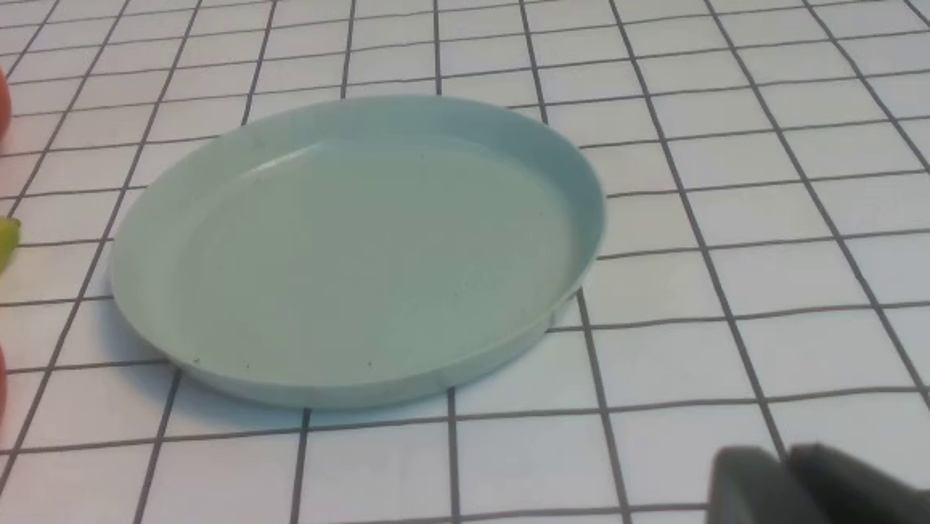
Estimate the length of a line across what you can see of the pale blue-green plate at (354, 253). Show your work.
Physical span ≈ 18.2 cm
Opposite edges: (114, 290), (604, 215)
Span in the image = √((604 - 114)² + (290 - 215)²) = 496 px
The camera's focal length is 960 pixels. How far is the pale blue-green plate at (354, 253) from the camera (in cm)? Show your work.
Depth = focal length · physical span / span in the image = 960 · 18.2 / 496 = 35.2 cm
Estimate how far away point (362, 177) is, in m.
0.422
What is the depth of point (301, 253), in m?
0.383
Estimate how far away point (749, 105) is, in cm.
44.8
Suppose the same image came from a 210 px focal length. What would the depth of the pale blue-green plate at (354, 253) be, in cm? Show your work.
Depth = focal length · physical span / span in the image = 210 · 18.2 / 496 = 7.7 cm
